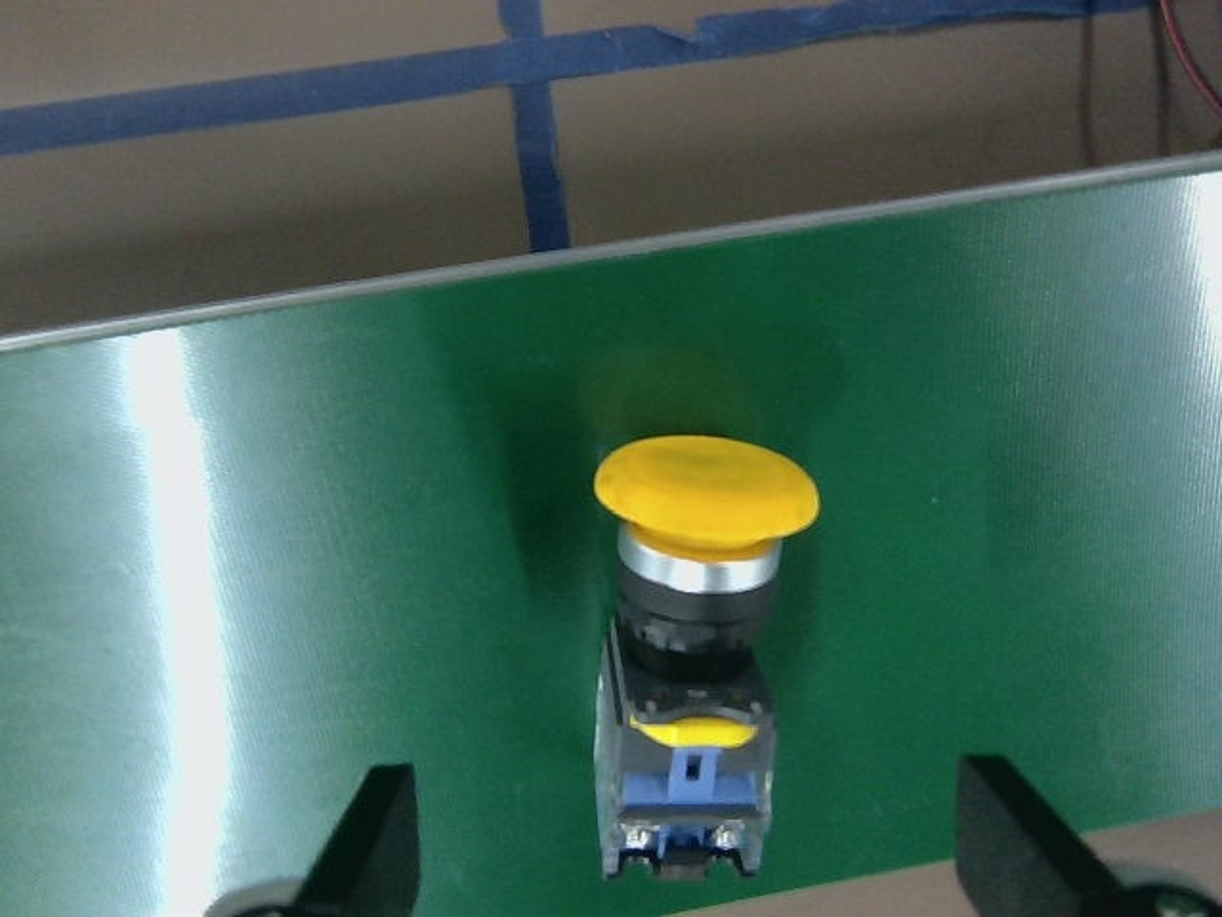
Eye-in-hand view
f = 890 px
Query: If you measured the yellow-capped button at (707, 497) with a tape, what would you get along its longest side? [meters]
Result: I'd guess 0.040 m.
